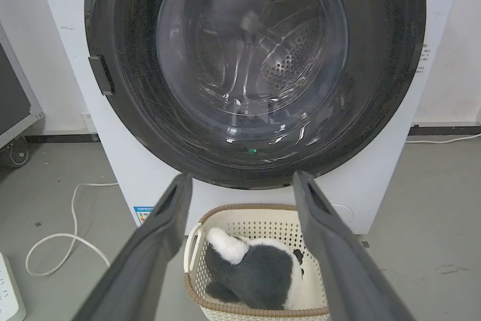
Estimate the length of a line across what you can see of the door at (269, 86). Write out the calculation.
True size ≈ 47.6 cm
Edge pixels: (99, 86), (409, 86)
Apparent size = 409 − 99 = 310 px
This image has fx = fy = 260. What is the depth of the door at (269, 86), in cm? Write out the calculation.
Depth = focal length × true size / apparent size = 260 × 47.6 / 310 = 39.9 cm
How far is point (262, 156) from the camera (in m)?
0.465
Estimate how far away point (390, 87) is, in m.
0.379
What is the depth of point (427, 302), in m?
0.546
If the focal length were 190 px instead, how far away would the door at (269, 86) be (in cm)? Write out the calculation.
Depth = focal length × true size / apparent size = 190 × 47.6 / 310 = 29.2 cm
